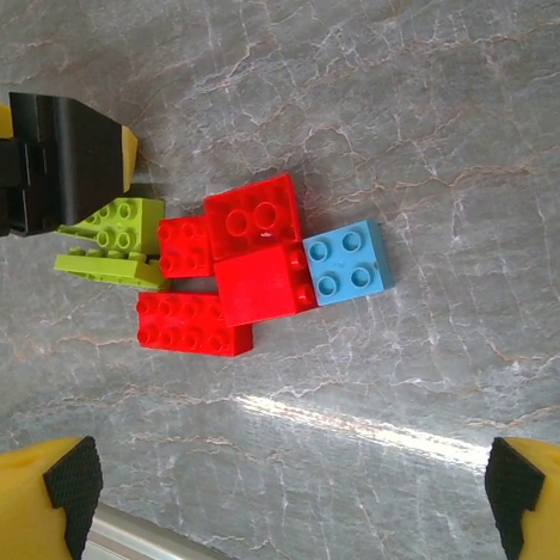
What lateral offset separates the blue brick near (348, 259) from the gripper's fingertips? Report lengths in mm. right by 25 mm
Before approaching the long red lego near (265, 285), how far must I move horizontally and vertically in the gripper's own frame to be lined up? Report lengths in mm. left by 12 mm; down by 22 mm
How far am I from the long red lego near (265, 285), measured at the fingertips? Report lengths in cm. 12.4 cm
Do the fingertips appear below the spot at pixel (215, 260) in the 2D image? yes
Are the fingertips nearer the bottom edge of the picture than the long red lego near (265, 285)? yes
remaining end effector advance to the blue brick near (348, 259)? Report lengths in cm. 12.2 cm
